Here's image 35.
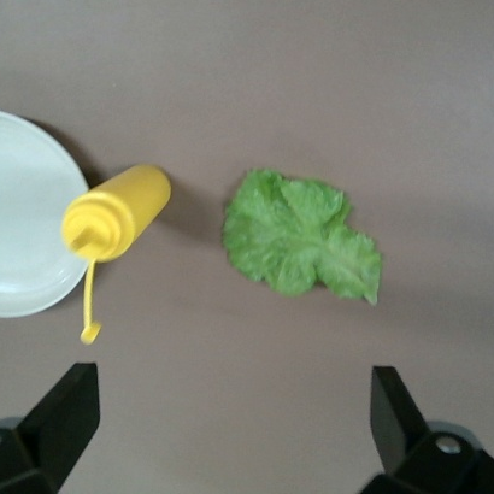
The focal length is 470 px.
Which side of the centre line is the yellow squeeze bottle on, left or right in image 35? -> Left.
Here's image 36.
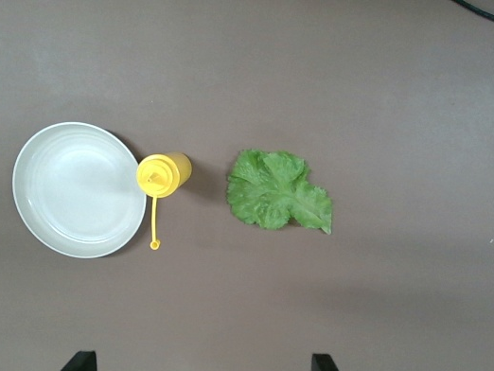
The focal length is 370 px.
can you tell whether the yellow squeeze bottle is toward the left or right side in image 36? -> Left.
